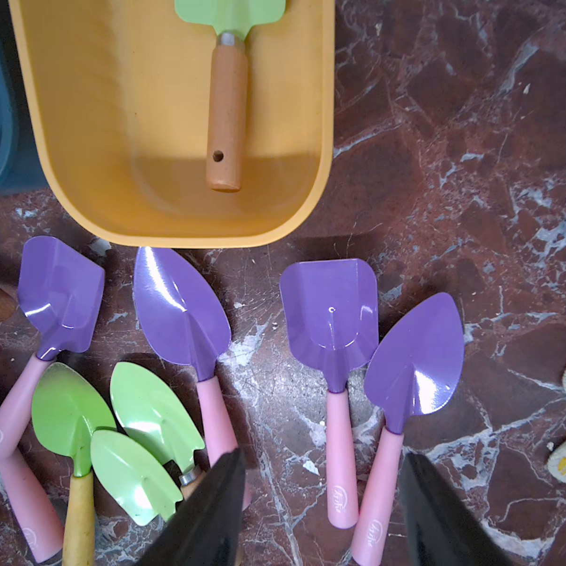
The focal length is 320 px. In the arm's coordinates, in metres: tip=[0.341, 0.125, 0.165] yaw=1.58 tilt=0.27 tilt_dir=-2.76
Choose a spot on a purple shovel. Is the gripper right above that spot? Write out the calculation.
Purple shovel: at (329, 291)
Going straight down, the gripper lands at: (343, 314)
Offset right in the image ≈ -0.010 m
Offset up in the image ≈ 0.016 m
Image right, in the arm's axes = (cos(yaw), sin(yaw)) = (cos(1.58), sin(1.58)) = (-0.009, 1.000)
Image up, in the arm's axes = (-sin(yaw), cos(yaw)) = (-1.000, -0.009)
Move = offset right × image right + offset up × image up = -0.010 × (-0.009, 1.000) + 0.016 × (-1.000, -0.009) = (-0.016, -0.010) m
New position = tip + move = (0.341, 0.125) + (-0.016, -0.010) = (0.325, 0.115) m
Distance to move = √((-0.016)² + (-0.010)²) = 0.019 m
Lined up (within 0.02 m)? 0.019 < 0.02, so yes
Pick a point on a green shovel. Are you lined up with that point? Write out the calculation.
Green shovel: at (71, 411)
Going straight down, the gripper lands at: (343, 314)
Offset right in the image ≈ -0.241 m
Offset up in the image ≈ -0.094 m
Image right, in the arm's axes = (cos(yaw), sin(yaw)) = (cos(1.58), sin(1.58)) = (-0.009, 1.000)
Image up, in the arm's axes = (-sin(yaw), cos(yaw)) = (-1.000, -0.009)
Move = offset right × image right + offset up × image up = -0.241 × (-0.009, 1.000) + (-0.094) × (-1.000, -0.009) = (0.096, -0.240) m
New position = tip + move = (0.341, 0.125) + (0.096, -0.240) = (0.437, -0.115) m
Distance to move = √(0.096² + (-0.240)²) = 0.258 m
Lined up (within 0.02 m)? 0.258 ≥ 0.02, so no
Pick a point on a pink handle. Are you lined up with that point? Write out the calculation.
Pink handle: at (12, 419)
Going straight down, the gripper lands at: (343, 314)
Offset right in the image ≈ -0.283 m
Offset up in the image ≈ -0.094 m
Image right, in the arm's axes = (cos(yaw), sin(yaw)) = (cos(1.58), sin(1.58)) = (-0.009, 1.000)
Image up, in the arm's axes = (-sin(yaw), cos(yaw)) = (-1.000, -0.009)
Move = offset right × image right + offset up × image up = -0.283 × (-0.009, 1.000) + (-0.094) × (-1.000, -0.009) = (0.097, -0.282) m
New position = tip + move = (0.341, 0.125) + (0.097, -0.282) = (0.438, -0.157) m
Distance to move = √(0.097² + (-0.282)²) = 0.298 m
Lined up (within 0.02 m)? 0.298 ≥ 0.02, so no
